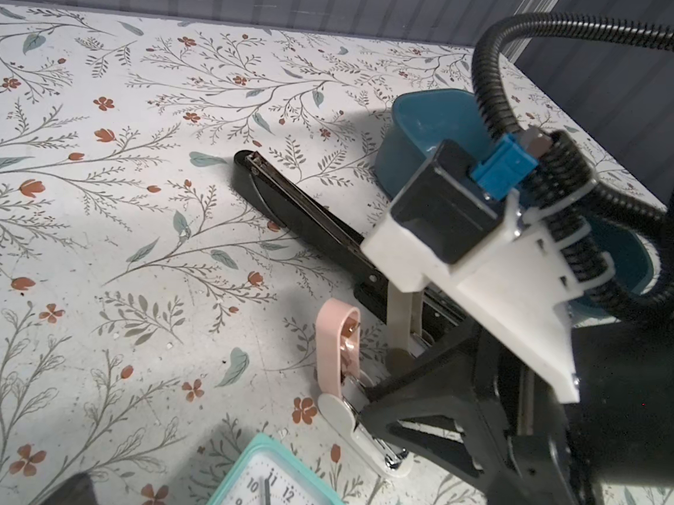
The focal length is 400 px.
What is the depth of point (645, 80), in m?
0.624
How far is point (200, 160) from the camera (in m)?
0.342
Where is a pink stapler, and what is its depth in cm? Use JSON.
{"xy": [342, 381], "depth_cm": 23.6}
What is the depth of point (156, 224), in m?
0.290
